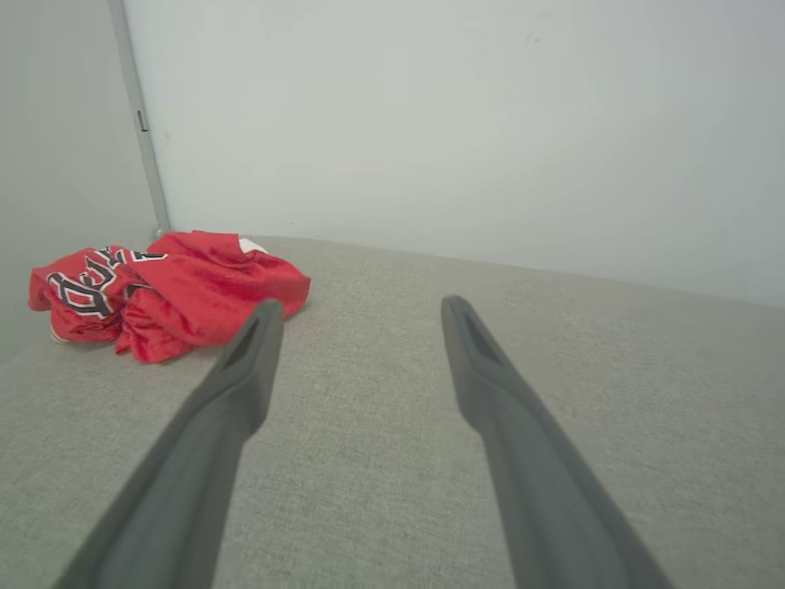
Prompt: Who's closer to the camera, the garment or the grey vertical strip?
Response: the garment

Prompt: How far do you reckon the grey vertical strip at <141, 119> is from the garment at <166, 299> (mm)?
Response: ~593 mm

Prompt: Figure out the length of the garment. [mm]
Response: ~198 mm

